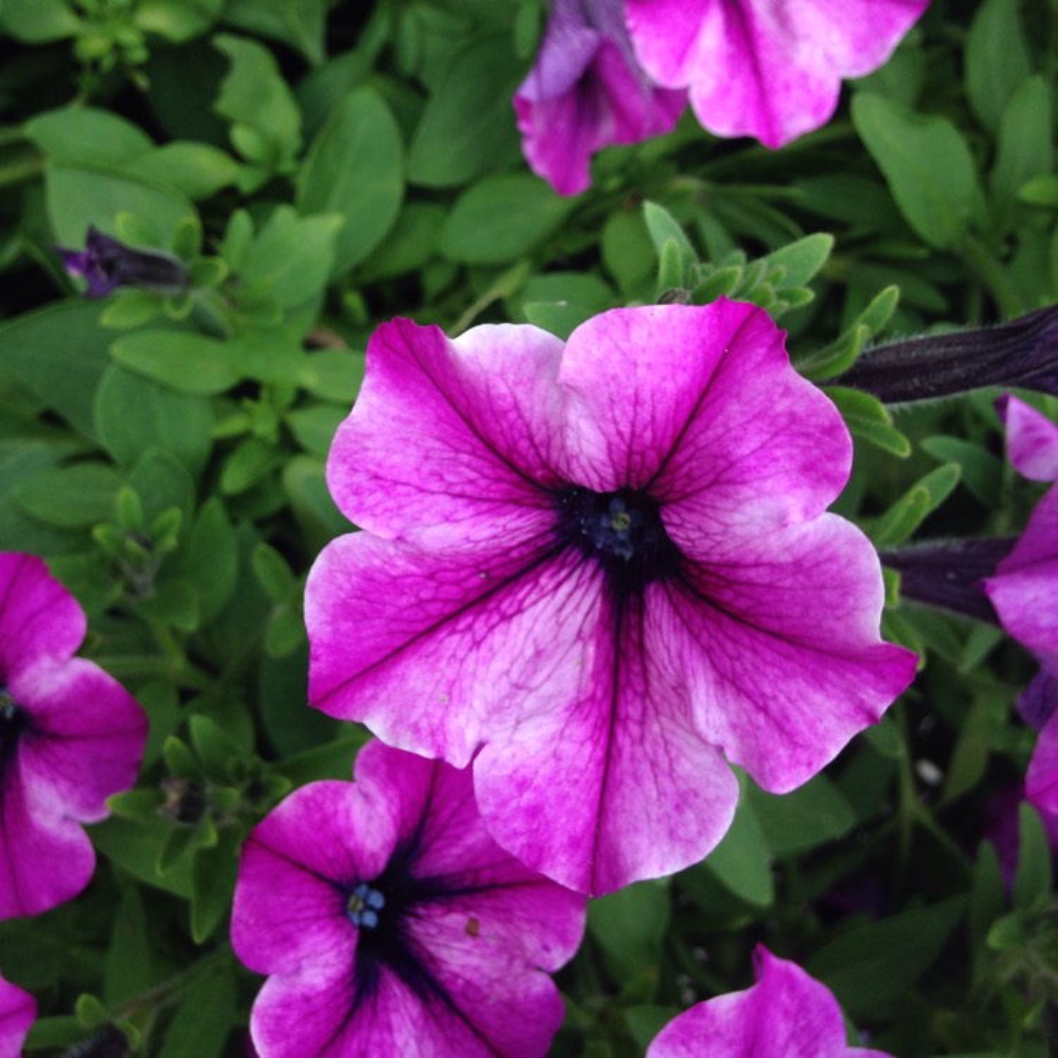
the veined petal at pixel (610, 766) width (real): 1.1 inches
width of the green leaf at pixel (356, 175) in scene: 0.6 inches
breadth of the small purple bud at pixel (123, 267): 0.3 inches
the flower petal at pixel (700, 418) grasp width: 1.2 inches
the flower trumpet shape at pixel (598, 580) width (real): 2.5 inches
